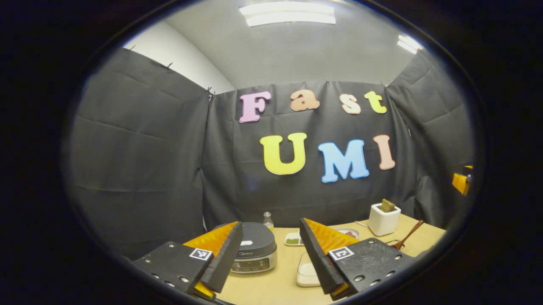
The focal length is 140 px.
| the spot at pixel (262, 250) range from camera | 26.4 cm |
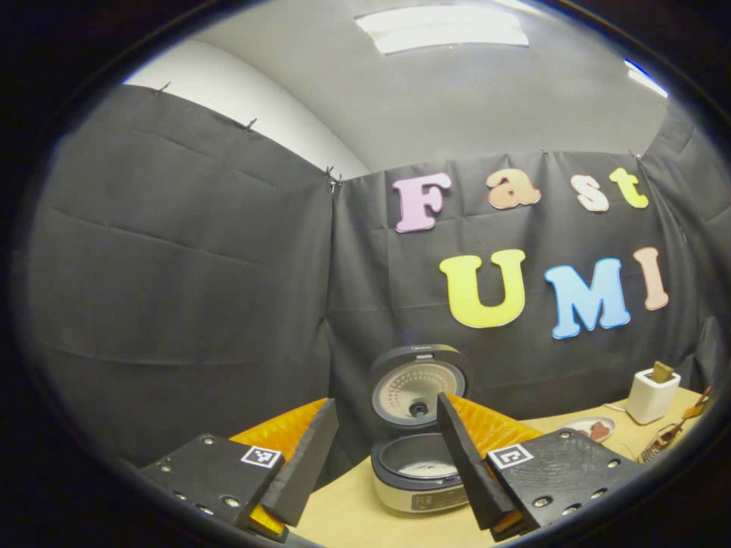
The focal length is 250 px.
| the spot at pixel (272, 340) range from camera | 87.8 cm |
